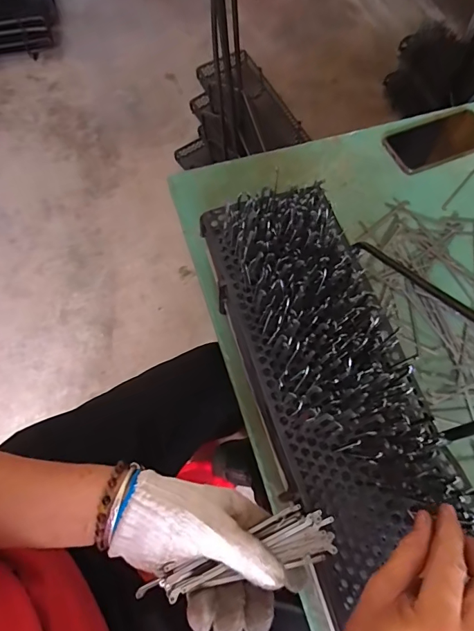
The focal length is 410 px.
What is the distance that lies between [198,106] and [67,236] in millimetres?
556

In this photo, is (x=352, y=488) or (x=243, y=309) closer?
(x=352, y=488)

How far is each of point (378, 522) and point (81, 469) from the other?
0.241m

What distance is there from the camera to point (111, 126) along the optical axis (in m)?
1.581

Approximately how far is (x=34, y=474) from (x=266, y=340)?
0.222m

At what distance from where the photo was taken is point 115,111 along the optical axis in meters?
1.598

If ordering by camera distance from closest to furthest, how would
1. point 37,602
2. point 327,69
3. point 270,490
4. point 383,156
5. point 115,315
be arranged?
point 37,602 < point 270,490 < point 383,156 < point 115,315 < point 327,69

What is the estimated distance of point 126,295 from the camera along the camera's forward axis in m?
1.205

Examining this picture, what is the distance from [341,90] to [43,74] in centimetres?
118.7

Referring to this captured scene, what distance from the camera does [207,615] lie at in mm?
279

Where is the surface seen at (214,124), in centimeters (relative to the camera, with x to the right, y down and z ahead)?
(-6.3, -55.0, 116.3)

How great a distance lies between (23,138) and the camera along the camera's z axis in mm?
1457

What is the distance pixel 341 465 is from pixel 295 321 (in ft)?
0.430

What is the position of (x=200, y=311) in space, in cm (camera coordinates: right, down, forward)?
(-10.4, -1.2, 117.1)

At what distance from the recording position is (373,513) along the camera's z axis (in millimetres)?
342

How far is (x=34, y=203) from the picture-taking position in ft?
4.689

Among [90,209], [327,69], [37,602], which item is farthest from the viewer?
[327,69]

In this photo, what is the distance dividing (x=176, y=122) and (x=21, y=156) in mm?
551

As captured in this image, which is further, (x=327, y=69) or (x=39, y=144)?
(x=327, y=69)

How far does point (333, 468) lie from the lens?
0.359m

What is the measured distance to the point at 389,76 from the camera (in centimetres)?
147.5

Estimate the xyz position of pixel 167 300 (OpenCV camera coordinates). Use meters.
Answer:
(-0.201, -0.044, 1.200)

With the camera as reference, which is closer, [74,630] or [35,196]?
[74,630]
